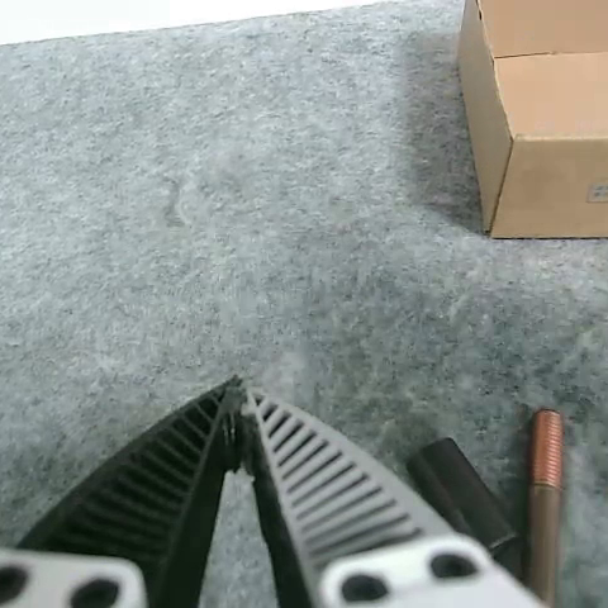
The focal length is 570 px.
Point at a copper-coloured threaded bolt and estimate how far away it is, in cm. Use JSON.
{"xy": [547, 424], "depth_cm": 18.3}
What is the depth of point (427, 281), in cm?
23.4
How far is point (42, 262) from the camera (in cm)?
27.4
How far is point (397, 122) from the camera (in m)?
0.31
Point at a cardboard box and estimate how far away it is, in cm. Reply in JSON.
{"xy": [568, 79], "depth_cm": 30.7}
